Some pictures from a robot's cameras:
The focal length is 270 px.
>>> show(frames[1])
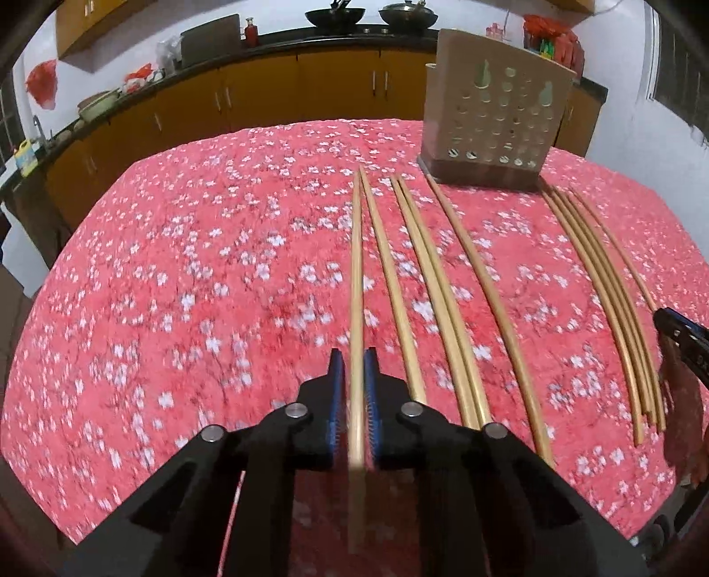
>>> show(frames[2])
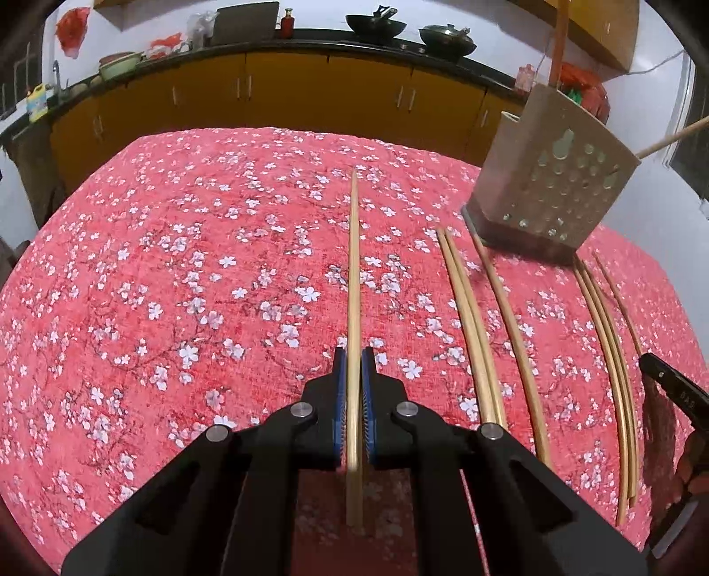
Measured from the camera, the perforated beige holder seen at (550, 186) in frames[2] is 16.1 cm away.
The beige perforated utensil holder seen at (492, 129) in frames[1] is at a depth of 18.6 cm.
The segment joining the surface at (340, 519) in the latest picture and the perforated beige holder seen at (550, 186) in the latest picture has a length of 24.7 cm.
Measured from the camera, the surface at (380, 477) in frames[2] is 9.7 cm away.
